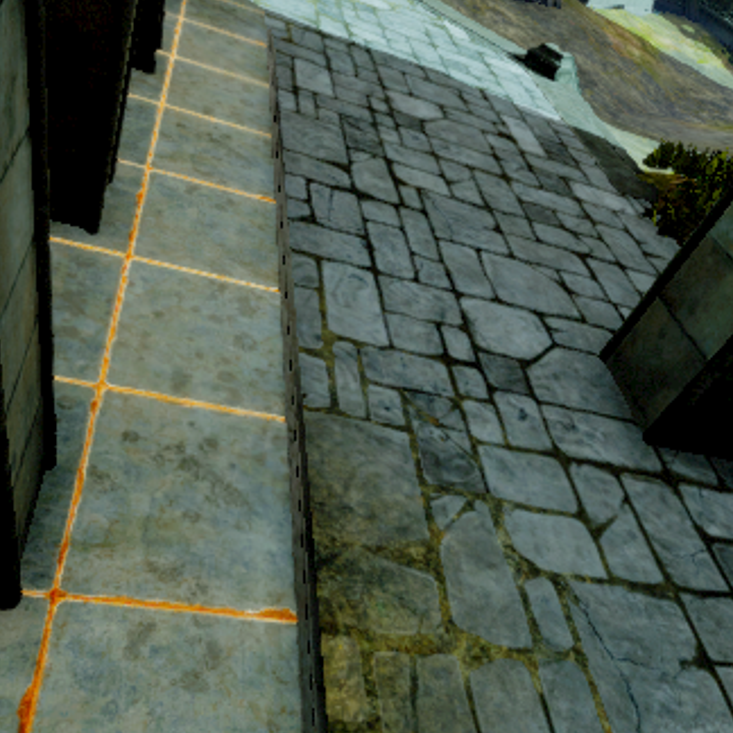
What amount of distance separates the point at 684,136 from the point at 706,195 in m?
9.85

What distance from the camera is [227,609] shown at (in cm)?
282

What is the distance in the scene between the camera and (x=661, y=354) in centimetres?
543

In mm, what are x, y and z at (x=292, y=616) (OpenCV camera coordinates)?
(-303, 1013, 2912)

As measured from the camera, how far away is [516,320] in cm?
601

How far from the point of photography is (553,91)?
12.0m

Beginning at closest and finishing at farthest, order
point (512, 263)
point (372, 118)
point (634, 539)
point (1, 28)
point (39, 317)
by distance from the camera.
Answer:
1. point (1, 28)
2. point (39, 317)
3. point (634, 539)
4. point (512, 263)
5. point (372, 118)

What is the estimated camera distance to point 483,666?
3440 millimetres

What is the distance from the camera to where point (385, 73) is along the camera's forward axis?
9.60 meters

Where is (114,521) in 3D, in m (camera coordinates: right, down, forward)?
(-1.04, 0.64, 2.92)

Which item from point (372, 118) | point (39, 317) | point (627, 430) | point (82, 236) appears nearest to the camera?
point (39, 317)

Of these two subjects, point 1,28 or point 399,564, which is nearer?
point 1,28

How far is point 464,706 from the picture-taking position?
3247 mm

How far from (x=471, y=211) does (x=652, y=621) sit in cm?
440

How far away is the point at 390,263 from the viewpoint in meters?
5.93

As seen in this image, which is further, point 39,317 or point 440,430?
point 440,430

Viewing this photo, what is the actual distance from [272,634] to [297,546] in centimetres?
65

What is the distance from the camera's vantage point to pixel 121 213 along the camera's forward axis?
453 centimetres

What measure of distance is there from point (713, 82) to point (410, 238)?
2565 centimetres

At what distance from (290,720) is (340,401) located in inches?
84.0

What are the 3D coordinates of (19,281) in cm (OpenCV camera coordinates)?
(-103, -25, 209)

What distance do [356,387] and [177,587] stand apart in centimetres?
205
